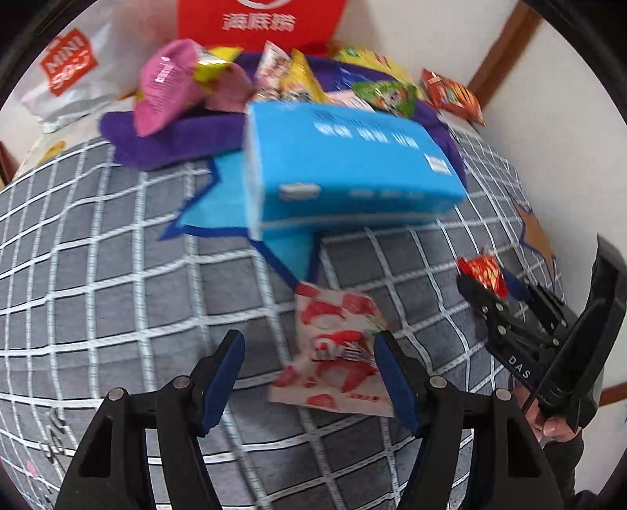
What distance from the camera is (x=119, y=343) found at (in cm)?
10.7

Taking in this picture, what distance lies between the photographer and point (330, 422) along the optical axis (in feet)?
0.378

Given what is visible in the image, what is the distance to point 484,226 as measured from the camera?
0.226 m

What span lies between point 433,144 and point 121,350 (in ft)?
0.877

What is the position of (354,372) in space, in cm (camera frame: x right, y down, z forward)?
(2.4, 5.2, 11.7)

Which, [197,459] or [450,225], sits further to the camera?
[450,225]

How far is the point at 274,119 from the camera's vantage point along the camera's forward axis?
12.3 cm

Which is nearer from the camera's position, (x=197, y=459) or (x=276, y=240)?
(x=197, y=459)

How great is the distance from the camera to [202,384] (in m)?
0.071

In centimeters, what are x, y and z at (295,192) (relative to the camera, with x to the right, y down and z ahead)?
(-0.7, -3.9, 11.4)

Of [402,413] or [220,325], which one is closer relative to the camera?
[402,413]

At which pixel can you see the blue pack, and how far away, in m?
(345, 172), 0.120 m

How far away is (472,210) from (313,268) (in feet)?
0.708

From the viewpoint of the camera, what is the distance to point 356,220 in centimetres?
15.9

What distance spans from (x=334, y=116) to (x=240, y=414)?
0.614ft

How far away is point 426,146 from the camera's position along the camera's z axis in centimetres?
15.2

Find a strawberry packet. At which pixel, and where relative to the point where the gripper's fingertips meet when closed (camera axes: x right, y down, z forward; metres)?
(337,348), offset (0.014, 0.003, -0.015)

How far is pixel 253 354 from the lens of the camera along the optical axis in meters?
0.126

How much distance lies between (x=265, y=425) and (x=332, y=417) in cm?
3.7
